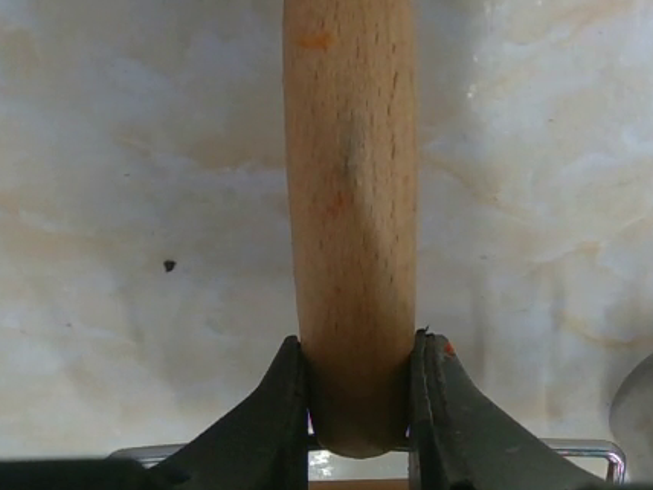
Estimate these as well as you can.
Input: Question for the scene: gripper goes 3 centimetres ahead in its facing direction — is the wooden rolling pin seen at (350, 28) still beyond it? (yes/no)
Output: no
